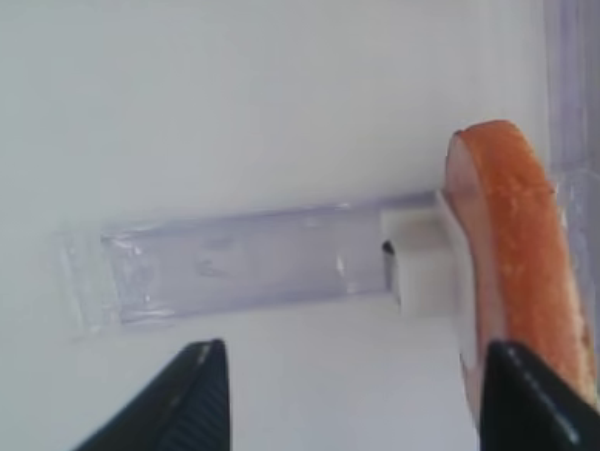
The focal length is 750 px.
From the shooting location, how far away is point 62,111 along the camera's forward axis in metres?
0.245

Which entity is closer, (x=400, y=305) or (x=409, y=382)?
(x=400, y=305)

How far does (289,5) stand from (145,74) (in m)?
0.050

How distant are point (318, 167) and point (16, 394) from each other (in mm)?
133

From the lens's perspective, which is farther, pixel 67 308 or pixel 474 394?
pixel 67 308

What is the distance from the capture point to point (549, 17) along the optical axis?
23.2 cm

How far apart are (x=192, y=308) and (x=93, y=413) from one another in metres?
0.054

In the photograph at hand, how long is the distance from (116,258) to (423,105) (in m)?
0.114

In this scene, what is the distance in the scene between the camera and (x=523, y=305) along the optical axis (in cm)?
16.0

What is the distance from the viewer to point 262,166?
248 mm

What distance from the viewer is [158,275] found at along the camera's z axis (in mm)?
260

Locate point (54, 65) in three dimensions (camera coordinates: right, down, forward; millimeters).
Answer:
(-76, -50, 240)

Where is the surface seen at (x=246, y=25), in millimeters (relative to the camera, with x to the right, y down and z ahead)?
(-17, -62, 236)

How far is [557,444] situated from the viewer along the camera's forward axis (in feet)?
0.279

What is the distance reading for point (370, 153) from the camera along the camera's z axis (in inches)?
9.69

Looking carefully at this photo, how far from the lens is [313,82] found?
24.0 centimetres

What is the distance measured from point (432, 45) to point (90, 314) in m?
0.146

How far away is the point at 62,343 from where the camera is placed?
0.268 meters

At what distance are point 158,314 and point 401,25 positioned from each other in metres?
0.127

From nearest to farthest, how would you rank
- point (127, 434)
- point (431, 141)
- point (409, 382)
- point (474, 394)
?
point (127, 434) < point (474, 394) < point (431, 141) < point (409, 382)

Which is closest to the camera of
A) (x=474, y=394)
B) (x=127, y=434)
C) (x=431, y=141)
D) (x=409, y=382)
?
(x=127, y=434)

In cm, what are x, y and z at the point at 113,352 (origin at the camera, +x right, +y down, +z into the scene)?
(-6.4, 4.4, 26.9)

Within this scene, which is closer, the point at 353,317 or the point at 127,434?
the point at 127,434
